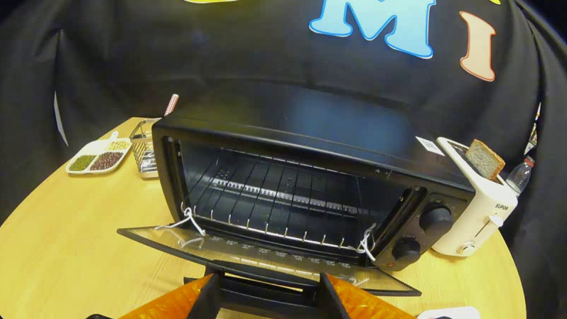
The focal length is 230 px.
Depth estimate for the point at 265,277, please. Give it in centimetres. The depth at the point at 265,277 is 13.5cm.
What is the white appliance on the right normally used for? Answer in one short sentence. It is used for toasting slices of bread.
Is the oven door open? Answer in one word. Yes
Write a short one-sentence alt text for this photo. A black oven with its door open sits on a wooden table in front of a dark curtain.
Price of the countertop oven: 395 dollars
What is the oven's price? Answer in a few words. 395 dollars
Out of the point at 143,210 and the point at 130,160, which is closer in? Of the point at 143,210 and the point at 130,160, the camera is closer to the point at 143,210.
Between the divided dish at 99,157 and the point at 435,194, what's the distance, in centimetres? The Euclidean distance from the divided dish at 99,157 to the point at 435,194 measures 66.1cm.
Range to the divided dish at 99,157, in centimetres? The distance from the camera to the divided dish at 99,157 is 43.7cm.
